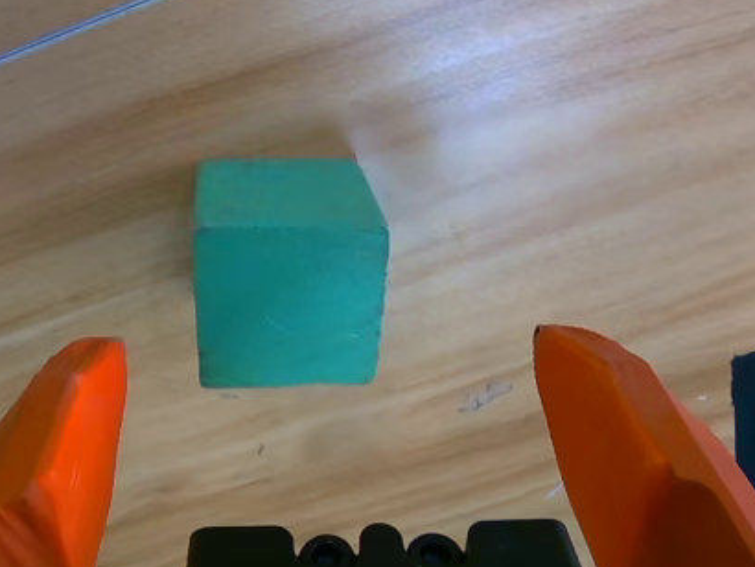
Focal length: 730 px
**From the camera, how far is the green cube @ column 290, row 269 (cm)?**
15.0 centimetres

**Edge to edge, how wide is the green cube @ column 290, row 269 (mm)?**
40 millimetres

